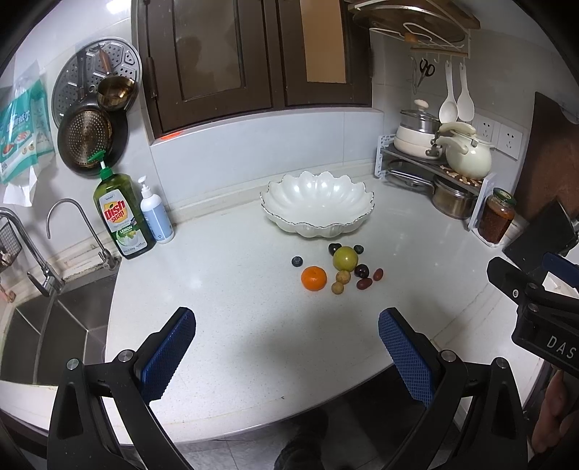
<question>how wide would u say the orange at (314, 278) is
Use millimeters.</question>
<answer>46</answer>
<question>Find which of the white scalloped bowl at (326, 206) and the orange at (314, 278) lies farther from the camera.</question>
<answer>white scalloped bowl</answer>
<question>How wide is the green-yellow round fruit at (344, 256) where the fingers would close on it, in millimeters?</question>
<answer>48</answer>
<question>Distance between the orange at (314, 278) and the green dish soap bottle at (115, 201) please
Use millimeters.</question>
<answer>481</answer>
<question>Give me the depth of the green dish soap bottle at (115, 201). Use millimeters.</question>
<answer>404</answer>
